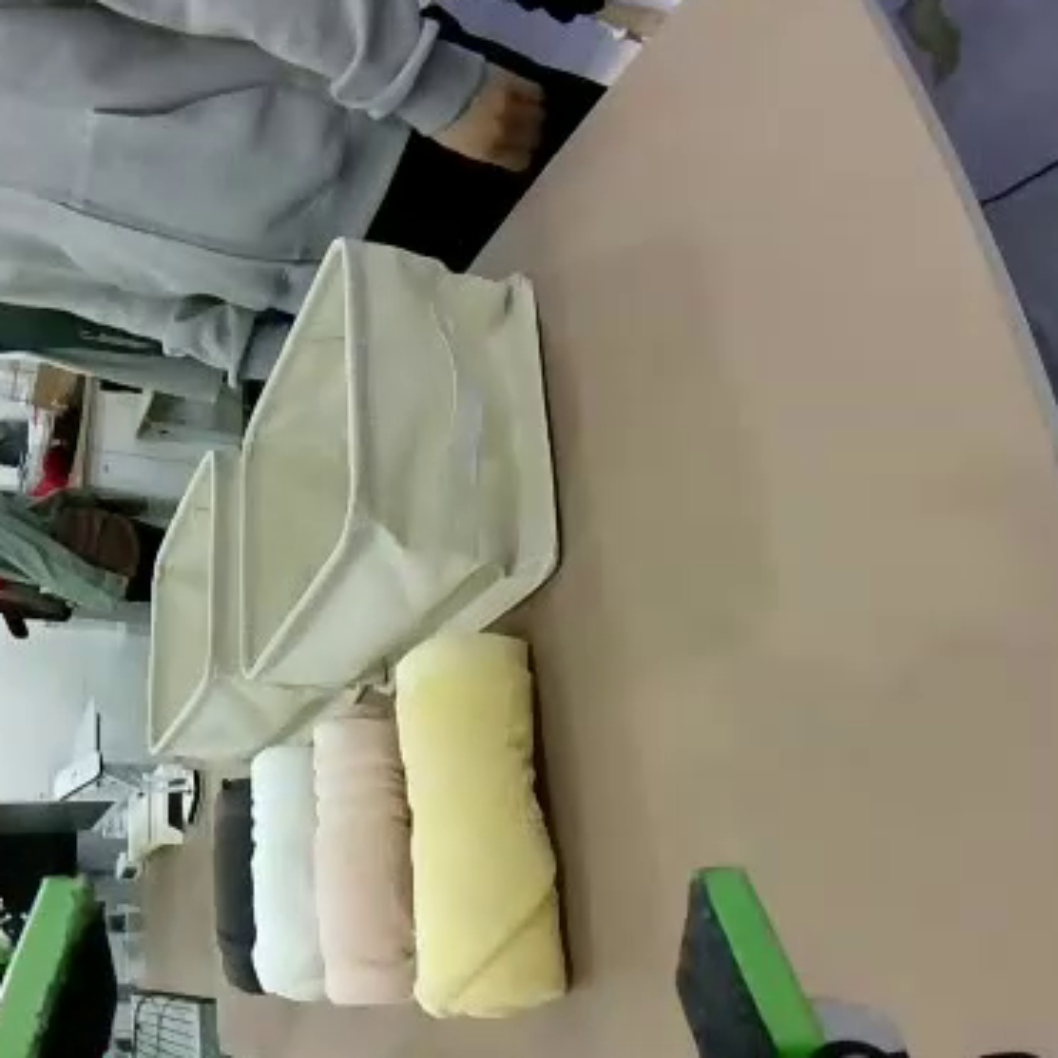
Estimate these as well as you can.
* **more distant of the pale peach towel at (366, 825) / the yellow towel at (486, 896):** The pale peach towel
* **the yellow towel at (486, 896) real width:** 7.2 centimeters
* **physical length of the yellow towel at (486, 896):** 21.0 centimeters
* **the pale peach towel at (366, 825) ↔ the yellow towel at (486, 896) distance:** 18.6 centimeters
